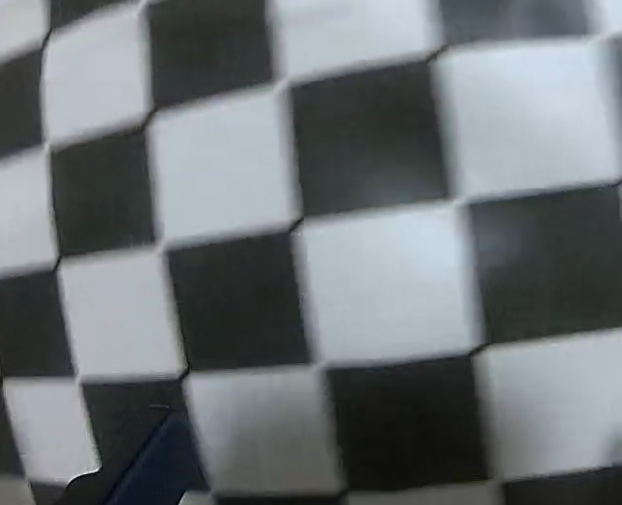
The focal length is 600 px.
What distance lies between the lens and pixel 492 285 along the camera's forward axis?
0.150m

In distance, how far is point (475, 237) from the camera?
0.496 ft

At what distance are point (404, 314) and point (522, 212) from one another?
4.2 centimetres

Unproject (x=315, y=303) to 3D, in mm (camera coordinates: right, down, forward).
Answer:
(1, 14, 165)

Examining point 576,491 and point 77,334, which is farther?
point 77,334

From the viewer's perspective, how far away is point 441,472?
6.21 inches

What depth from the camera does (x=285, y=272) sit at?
16.7cm

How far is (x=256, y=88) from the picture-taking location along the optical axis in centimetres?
16.7

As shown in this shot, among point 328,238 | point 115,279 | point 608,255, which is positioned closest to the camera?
point 608,255

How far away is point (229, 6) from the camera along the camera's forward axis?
0.552 feet

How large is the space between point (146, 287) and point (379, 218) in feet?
0.251

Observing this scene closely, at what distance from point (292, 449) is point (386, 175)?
84mm

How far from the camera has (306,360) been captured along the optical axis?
0.549ft

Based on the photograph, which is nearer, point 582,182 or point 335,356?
point 582,182

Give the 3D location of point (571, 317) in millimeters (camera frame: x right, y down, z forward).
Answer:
(68, 17, 145)

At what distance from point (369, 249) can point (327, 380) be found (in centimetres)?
3.9

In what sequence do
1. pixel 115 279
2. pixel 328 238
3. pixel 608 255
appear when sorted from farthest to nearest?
1. pixel 115 279
2. pixel 328 238
3. pixel 608 255

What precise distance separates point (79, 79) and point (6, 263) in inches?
2.80

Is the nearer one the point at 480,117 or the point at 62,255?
the point at 480,117

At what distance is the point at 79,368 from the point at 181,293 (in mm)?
52

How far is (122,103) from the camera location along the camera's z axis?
18.1 cm

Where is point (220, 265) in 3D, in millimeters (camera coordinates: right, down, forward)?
(-27, 4, 173)

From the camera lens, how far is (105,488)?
92 mm
